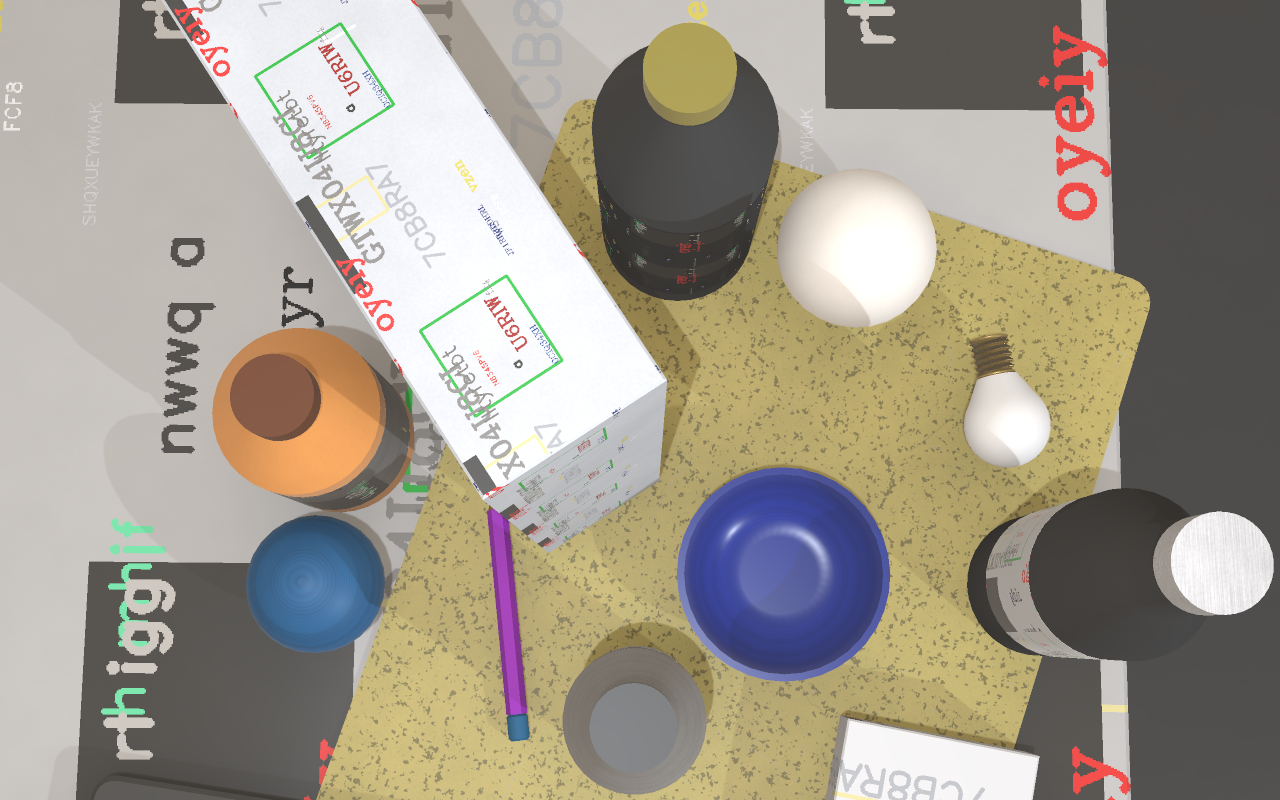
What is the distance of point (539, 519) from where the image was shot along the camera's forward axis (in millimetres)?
558

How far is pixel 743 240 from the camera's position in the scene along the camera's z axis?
66.3 cm

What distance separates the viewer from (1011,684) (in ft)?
2.310

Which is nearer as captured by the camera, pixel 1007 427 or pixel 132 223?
pixel 1007 427

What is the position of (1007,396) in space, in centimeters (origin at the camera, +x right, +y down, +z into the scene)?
(15.3, -0.1, 68.8)

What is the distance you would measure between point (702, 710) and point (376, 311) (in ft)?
0.778

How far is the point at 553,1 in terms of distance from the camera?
749 millimetres

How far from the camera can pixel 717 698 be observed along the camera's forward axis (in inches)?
27.71

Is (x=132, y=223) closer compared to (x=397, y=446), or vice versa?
(x=397, y=446)

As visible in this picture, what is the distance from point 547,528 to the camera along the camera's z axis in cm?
60.5

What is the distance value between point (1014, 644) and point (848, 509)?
0.087 m

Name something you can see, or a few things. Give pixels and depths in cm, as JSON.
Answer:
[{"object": "pencil", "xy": [508, 626], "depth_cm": 70.0}]

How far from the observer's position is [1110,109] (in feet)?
5.133

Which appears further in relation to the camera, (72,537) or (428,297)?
(72,537)

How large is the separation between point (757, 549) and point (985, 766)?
0.424 feet

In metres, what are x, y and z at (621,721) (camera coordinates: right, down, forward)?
(-0.006, 0.109, 0.562)

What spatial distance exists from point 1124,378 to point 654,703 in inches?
11.21

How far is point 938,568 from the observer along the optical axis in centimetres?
71.1
